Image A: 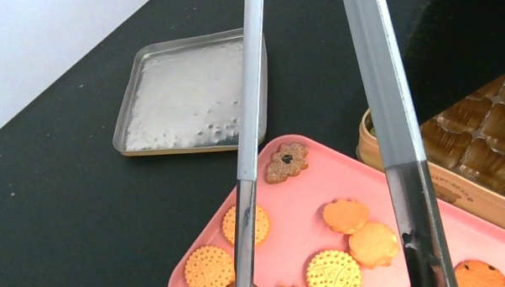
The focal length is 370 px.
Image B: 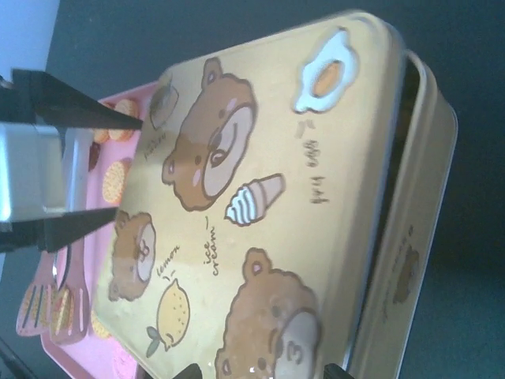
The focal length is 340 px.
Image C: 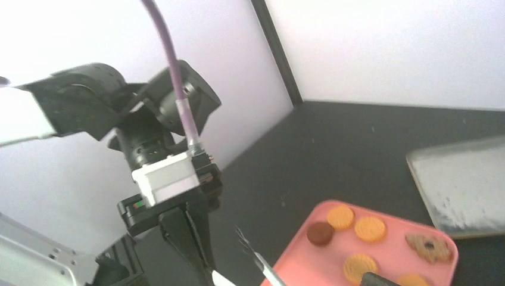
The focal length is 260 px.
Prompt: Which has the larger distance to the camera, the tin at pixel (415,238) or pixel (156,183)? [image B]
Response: Pixel (156,183) is further.

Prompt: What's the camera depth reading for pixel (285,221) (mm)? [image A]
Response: Its depth is about 360 mm.

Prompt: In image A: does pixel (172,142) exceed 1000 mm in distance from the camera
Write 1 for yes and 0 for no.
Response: 0

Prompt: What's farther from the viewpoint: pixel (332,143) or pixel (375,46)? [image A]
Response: Pixel (332,143) is the farther one.

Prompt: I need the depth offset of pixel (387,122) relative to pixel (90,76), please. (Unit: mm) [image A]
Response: Roughly -437 mm.

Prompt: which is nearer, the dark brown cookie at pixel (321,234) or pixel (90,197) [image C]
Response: The dark brown cookie at pixel (321,234) is the nearer one.

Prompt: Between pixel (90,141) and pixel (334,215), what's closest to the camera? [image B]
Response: Pixel (334,215) is closer.

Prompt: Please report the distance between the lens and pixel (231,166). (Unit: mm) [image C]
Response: 786 mm, roughly.

